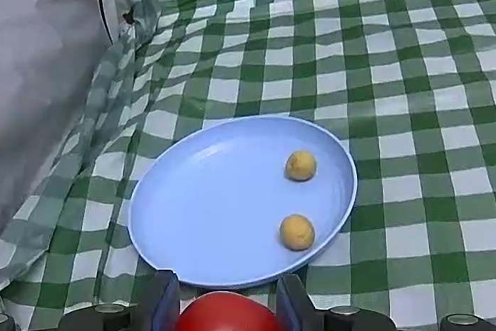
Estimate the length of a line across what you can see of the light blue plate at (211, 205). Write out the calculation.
Physical size ~ 19.5 cm
Edges: (136, 249), (349, 154)
Size in the image = sqrt((349 - 136)**2 + (249 - 154)**2) = 233 px
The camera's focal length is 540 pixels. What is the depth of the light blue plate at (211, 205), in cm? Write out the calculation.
Distance = focal length * physical size / size in the image = 540 * 19.5 / 233 = 45.2 cm
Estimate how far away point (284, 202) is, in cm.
45.2
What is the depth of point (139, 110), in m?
0.603
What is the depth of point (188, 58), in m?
0.665
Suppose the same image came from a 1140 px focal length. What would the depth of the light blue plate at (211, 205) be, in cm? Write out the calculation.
Distance = focal length * physical size / size in the image = 1140 * 19.5 / 233 = 95.4 cm
